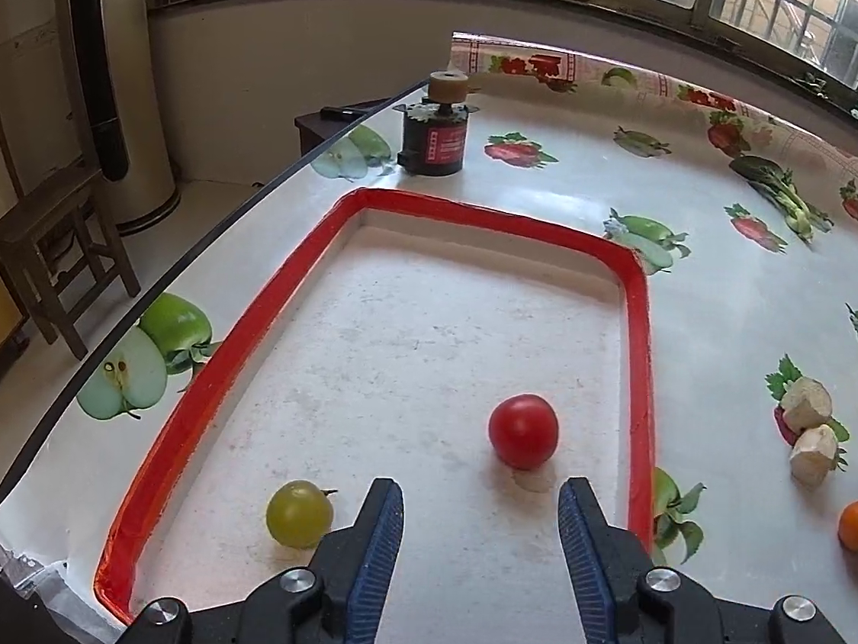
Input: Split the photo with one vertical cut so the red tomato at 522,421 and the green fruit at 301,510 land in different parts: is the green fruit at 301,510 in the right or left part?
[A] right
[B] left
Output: [B]
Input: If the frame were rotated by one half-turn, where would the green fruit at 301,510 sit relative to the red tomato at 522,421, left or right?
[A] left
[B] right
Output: [B]
